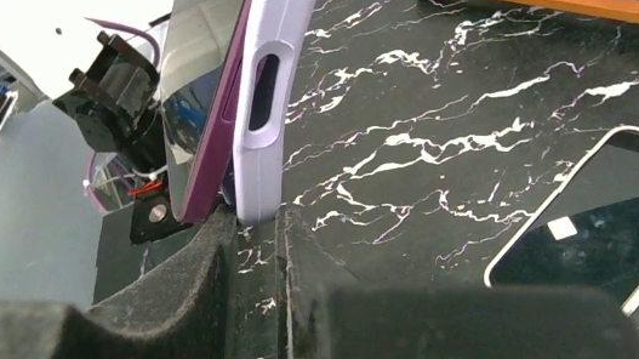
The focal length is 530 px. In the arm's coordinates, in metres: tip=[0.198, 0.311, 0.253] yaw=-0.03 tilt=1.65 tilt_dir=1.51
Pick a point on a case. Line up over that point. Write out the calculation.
Case: at (303, 0)
Spot straight below the gripper: below the picture
Gap right in the picture ≈ 0.037 m
Gap up in the picture ≈ 0.002 m
Picture right, in the arm's axes = (cos(yaw), sin(yaw)) = (cos(-0.03), sin(-0.03)) = (1.000, -0.030)
Picture up, in the arm's axes = (-sin(yaw), cos(yaw)) = (0.030, 1.000)
Move = gap right × picture right + gap up × picture up = 0.037 × (1.000, -0.030) + 0.002 × (0.030, 1.000) = (0.037, 0.001) m
Goal = tip + move = (0.198, 0.311) + (0.037, 0.001) = (0.235, 0.312) m
Distance to move = √(0.037² + 0.001²) = 0.037 m
Lined up before moving (within 0.02 m)? 0.037 ≥ 0.02, so no
